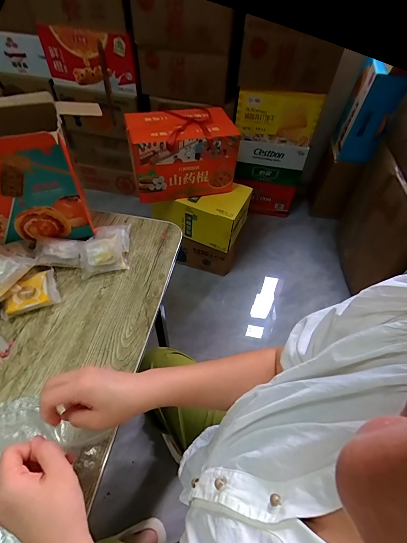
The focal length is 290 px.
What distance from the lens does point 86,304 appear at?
0.550m

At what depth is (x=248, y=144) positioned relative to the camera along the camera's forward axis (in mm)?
1548

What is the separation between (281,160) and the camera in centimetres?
152.6

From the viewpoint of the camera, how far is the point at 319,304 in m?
1.389

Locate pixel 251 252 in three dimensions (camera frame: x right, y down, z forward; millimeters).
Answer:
(296, -117, 1786)

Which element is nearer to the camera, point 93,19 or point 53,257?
point 53,257

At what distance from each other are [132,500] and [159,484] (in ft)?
0.311

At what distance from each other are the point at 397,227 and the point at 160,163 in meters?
0.893

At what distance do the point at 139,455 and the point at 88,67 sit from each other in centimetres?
178.7

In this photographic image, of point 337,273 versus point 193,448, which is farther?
point 337,273

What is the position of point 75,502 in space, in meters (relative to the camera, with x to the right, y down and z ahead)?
(-0.127, 0.229, 0.287)

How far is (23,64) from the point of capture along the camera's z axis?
1.552 m

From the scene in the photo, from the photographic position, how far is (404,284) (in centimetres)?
24.8

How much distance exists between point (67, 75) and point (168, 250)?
148.5 cm

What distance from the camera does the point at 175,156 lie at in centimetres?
111.9

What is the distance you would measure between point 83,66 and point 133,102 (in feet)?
0.984

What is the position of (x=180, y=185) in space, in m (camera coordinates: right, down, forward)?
(-0.097, -0.361, 1.213)

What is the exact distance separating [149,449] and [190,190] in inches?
39.59

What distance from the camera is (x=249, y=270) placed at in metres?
1.506

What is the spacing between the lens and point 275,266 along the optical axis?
60.46 inches

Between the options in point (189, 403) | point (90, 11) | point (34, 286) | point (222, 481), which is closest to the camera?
point (222, 481)

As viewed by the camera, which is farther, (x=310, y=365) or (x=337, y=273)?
(x=337, y=273)

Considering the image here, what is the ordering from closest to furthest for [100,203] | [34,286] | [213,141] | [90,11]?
[34,286] → [213,141] → [90,11] → [100,203]
